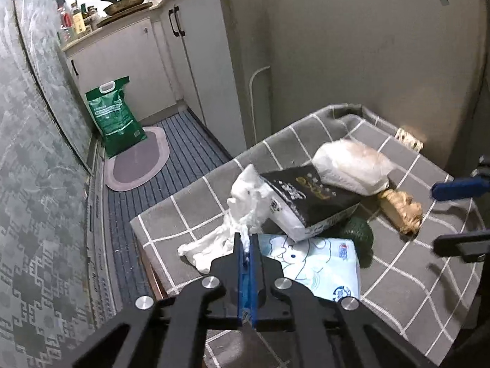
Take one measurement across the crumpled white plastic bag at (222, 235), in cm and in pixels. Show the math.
Actual span: about 7.4 cm
Opposite edges: (195, 269), (266, 183)
Span in the image = sqrt((266 - 195)^2 + (269 - 183)^2) = 112 px
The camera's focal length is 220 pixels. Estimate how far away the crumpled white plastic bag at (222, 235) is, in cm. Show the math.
Depth = focal length * actual span / span in the image = 220 * 7.4 / 112 = 14.5 cm
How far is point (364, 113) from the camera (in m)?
0.250
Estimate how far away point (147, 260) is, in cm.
14.7
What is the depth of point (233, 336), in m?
0.113
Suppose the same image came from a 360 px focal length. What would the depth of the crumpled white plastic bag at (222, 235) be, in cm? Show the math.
Depth = focal length * actual span / span in the image = 360 * 7.4 / 112 = 23.8 cm
